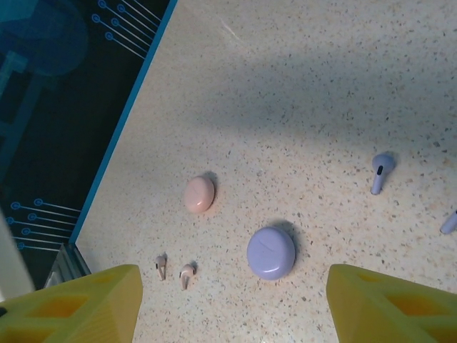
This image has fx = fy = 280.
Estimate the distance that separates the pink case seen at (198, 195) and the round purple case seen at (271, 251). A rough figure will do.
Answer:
approximately 13 centimeters
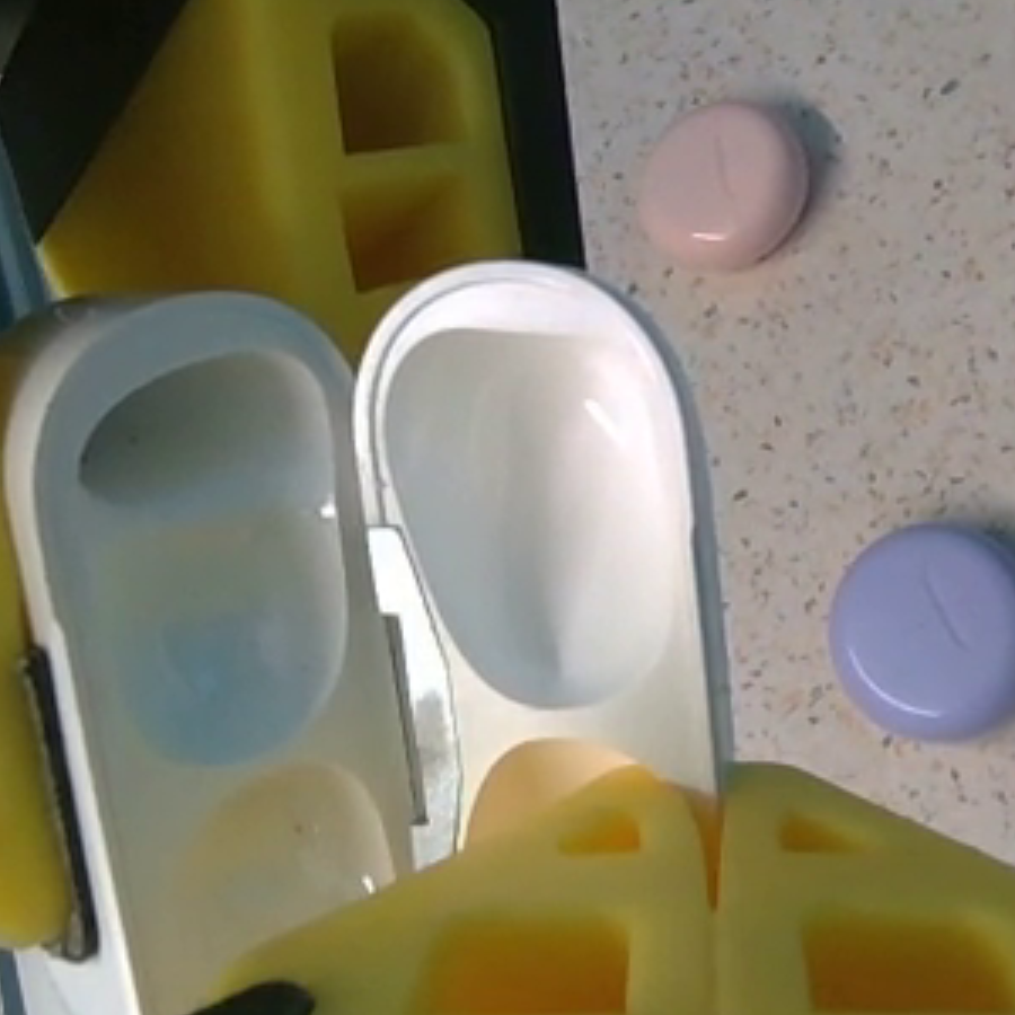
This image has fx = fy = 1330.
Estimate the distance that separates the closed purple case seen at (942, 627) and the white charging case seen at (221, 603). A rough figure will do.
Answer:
approximately 23 centimeters
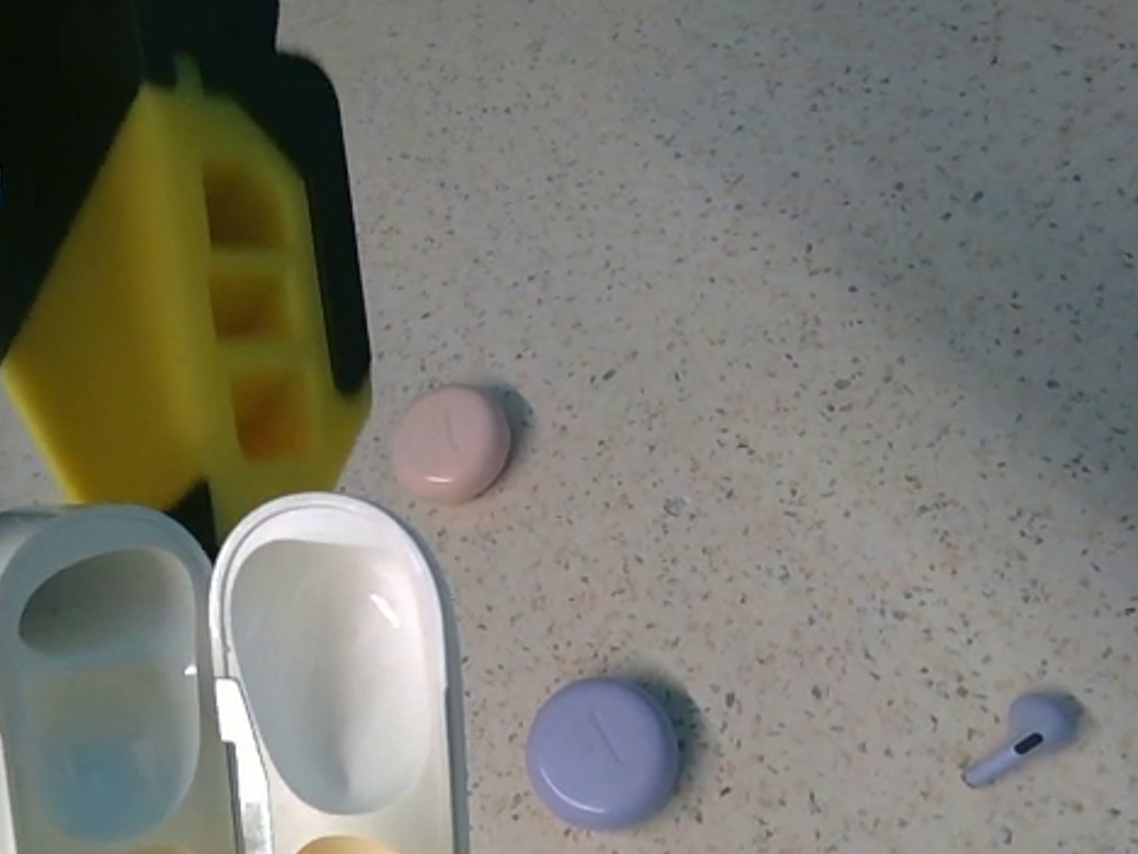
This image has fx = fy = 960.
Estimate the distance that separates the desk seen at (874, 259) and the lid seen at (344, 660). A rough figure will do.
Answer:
approximately 33 centimeters
